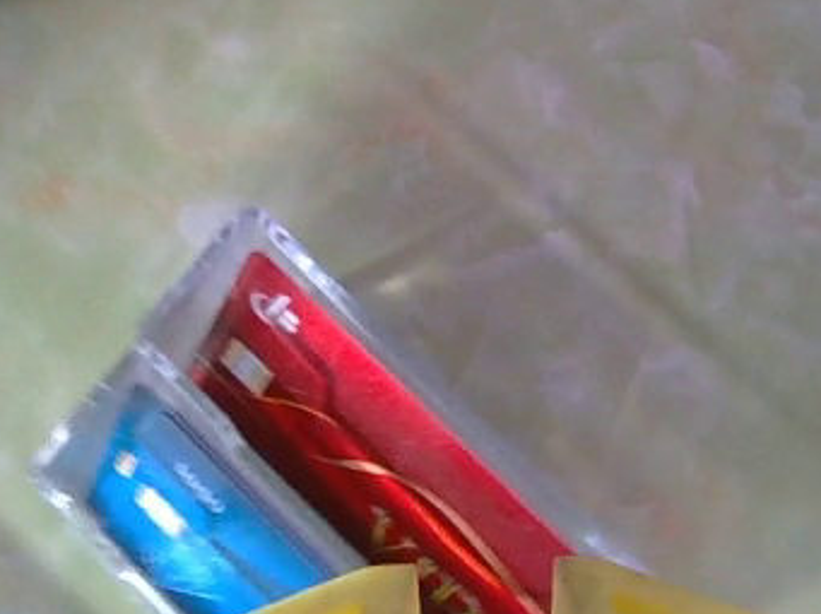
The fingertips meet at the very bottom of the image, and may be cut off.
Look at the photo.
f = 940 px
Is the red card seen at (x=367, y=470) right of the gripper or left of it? left
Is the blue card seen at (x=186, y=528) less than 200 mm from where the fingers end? Yes
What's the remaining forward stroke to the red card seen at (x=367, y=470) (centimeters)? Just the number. 7
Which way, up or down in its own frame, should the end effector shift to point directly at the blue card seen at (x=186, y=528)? down
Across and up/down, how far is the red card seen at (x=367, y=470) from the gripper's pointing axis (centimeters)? left 2; down 4
